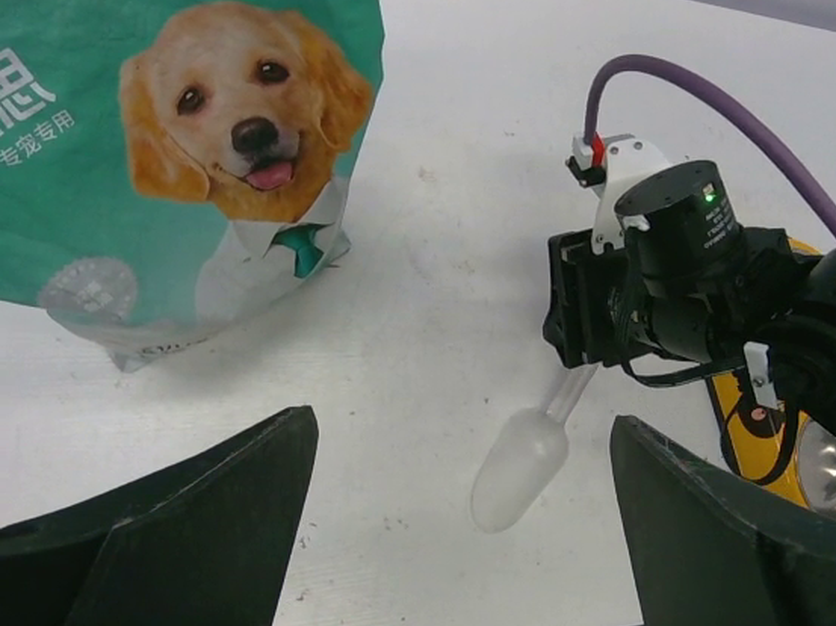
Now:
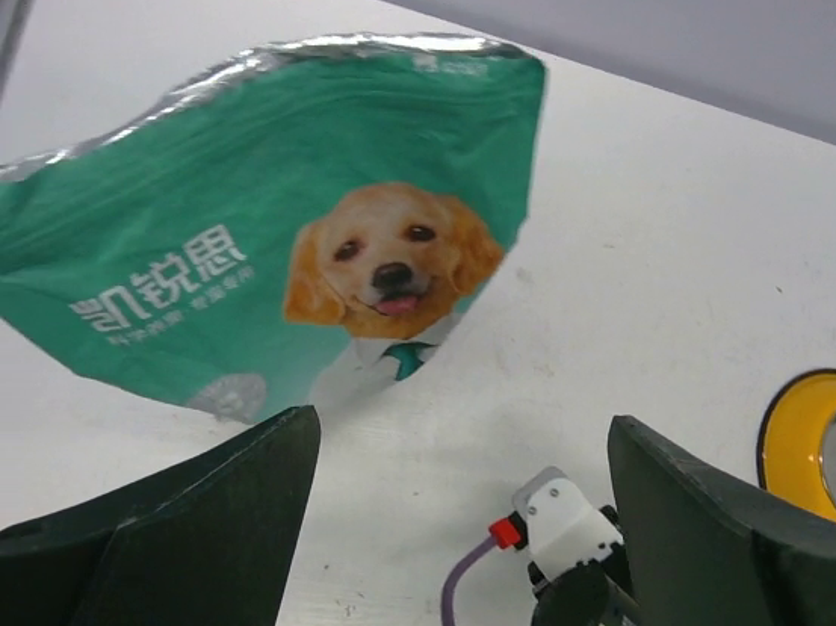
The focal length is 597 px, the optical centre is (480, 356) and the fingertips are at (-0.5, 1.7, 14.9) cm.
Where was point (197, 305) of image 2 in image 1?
[7, 160]
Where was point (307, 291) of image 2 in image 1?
[154, 153]
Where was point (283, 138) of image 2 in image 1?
out of view
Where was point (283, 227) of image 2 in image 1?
[95, 60]
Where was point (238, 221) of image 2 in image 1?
[29, 46]
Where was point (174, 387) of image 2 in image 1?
[11, 275]
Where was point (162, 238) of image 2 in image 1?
out of view
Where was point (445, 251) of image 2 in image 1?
[304, 94]
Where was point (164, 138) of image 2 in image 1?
out of view
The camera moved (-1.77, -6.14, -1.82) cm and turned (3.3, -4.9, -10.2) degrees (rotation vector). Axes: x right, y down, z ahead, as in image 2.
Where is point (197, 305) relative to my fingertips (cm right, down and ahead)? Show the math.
Match in image 1: (7, 160)
Lens distortion: small
Without the rotation = (7, 160) rotated by (-3.3, 4.9, 10.2) degrees = (128, 138)
Disparity in y = 138 - 305 = -167 px
Pixels from centre = 138 - 356 = -218 px
Depth = (focal length * move down - pixels from centre * move ahead) / disparity = (597 * (-6.14) - (-218) * (-1.82)) / (-167) = (-3665.58 - 396.76) / (-167) = -4062.34 / (-167) = 24.3 cm
Right of the camera = (x - centre x) * depth / focal length = (197 - 480) * 24.3 / 597 = -11.5 cm
Down from the camera = (y - centre y) * depth / focal length = (305 - 356) * 24.3 / 597 = -2.1 cm
From the fingertips = (right, down, depth) - fingertips = (-11.5, -2.1, 24.3) - (-0.5, 1.7, 14.9) = (-11.0, -3.8, 9.4) cm
Between the fingers? no
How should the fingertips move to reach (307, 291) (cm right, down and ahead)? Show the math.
Match in image 1: (154, 153)
Lens distortion: small
Without the rotation = (154, 153) rotated by (-3.3, 4.9, 10.2) degrees = (258, 151)
Disparity in y = 151 - 291 = -140 px
Pixels from centre = 151 - 356 = -205 px
Depth = (focal length * move down - pixels from centre * move ahead) / disparity = (597 * (-6.14) - (-205) * (-1.82)) / (-140) = (-3665.58 - 373.1) / (-140) = -4038.68 / (-140) = 28.8 cm
Right of the camera = (x - centre x) * depth / focal length = (307 - 480) * 28.8 / 597 = -8.3 cm
Down from the camera = (y - centre y) * depth / focal length = (291 - 356) * 28.8 / 597 = -3.1 cm
From the fingertips = (right, down, depth) - fingertips = (-8.3, -3.1, 28.8) - (-0.5, 1.7, 14.9) = (-7.8, -4.8, 13.9) cm
Between the fingers? no
